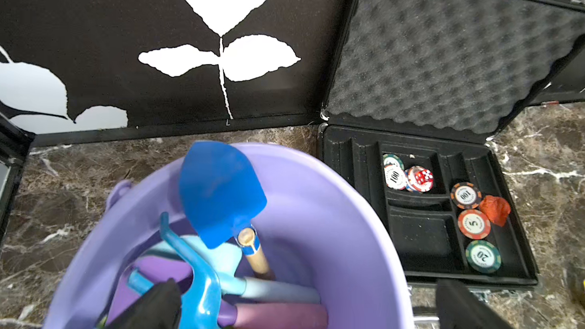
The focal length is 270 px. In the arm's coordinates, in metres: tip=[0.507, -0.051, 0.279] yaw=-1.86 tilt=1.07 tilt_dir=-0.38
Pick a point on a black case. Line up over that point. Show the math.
Black case: pixel (419, 240)
Going straight down, the gripper lands at: (275, 318)
Error right in the image ≈ 0.200 m
Error up in the image ≈ 0.092 m
Image right, in the arm's axes = (cos(yaw), sin(yaw)) = (cos(-1.86), sin(-1.86)) = (-0.285, -0.958)
Image up, in the arm's axes = (-sin(yaw), cos(yaw)) = (0.958, -0.285)
Move = error right * image right + error up * image up = 0.200 * (-0.285, -0.958) + 0.092 * (0.958, -0.285) = (0.031, -0.218) m
Target = tip + move = (0.507, -0.051) + (0.031, -0.218) = (0.538, -0.269) m
Length of the move = sqrt(0.031^2 + (-0.218)^2) = 0.220 m
Already lined up (within 0.02 m)? 0.220 >= 0.02, so no
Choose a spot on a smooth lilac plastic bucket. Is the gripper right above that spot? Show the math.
Smooth lilac plastic bucket: pixel (335, 224)
Going straight down, the gripper lands at: (275, 318)
Error right in the image ≈ 0.045 m
Error up in the image ≈ 0.063 m
Image right, in the arm's axes = (cos(yaw), sin(yaw)) = (cos(-1.86), sin(-1.86)) = (-0.285, -0.958)
Image up, in the arm's axes = (-sin(yaw), cos(yaw)) = (0.958, -0.285)
Move = error right * image right + error up * image up = 0.045 * (-0.285, -0.958) + 0.063 * (0.958, -0.285) = (0.048, -0.061) m
Target = tip + move = (0.507, -0.051) + (0.048, -0.061) = (0.555, -0.112) m
Length of the move = sqrt(0.048^2 + (-0.061)^2) = 0.078 m
Lined up (within 0.02 m)? 0.078 >= 0.02, so no
